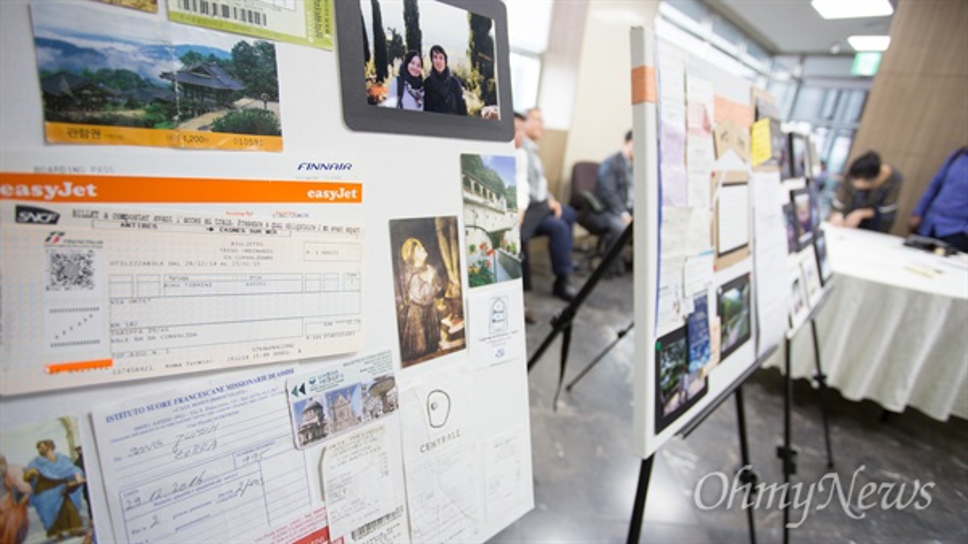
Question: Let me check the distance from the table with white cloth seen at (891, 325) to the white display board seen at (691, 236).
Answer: About 166 cm

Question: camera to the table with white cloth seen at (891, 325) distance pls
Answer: About 197 cm

